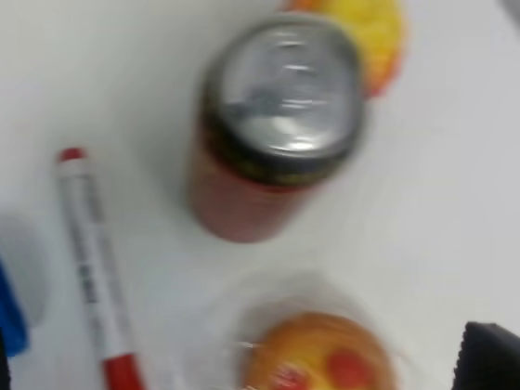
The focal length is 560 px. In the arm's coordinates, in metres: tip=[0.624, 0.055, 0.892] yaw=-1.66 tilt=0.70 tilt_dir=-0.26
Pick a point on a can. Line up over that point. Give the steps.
Can: pixel (274, 120)
Where the gripper would land: (185, 384)
Gap right in the picture: about 0.019 m
Gap up in the picture: about 0.082 m
Picture right, in the arm's axes = (cos(yaw), sin(yaw)) = (cos(-1.66), sin(-1.66)) = (-0.089, -0.996)
Picture up, in the arm's axes = (-sin(yaw), cos(yaw)) = (0.996, -0.089)
Move = gap right * picture right + gap up * picture up = 0.019 * (-0.089, -0.996) + 0.082 * (0.996, -0.089) = (0.080, -0.026) m
New position = tip + move = (0.624, 0.055) + (0.080, -0.026) = (0.704, 0.029) m
Distance to move = sqrt(0.080^2 + (-0.026)^2) = 0.084 m
Already lined up (within 0.02 m)? 0.084 >= 0.02, so no
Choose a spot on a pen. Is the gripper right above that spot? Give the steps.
Pen: pixel (97, 288)
Where the gripper would land: (185, 384)
Gap right in the picture: about -0.042 m
Gap up in the picture: about 0.043 m
Picture right, in the arm's axes = (cos(yaw), sin(yaw)) = (cos(-1.66), sin(-1.66)) = (-0.089, -0.996)
Picture up, in the arm's axes = (-sin(yaw), cos(yaw)) = (0.996, -0.089)
Move = gap right * picture right + gap up * picture up = -0.042 * (-0.089, -0.996) + 0.043 * (0.996, -0.089) = (0.047, 0.038) m
New position = tip + move = (0.624, 0.055) + (0.047, 0.038) = (0.671, 0.093) m
Distance to move = sqrt(0.047^2 + 0.038^2) = 0.060 m
Lined up (within 0.02 m)? 0.060 >= 0.02, so no
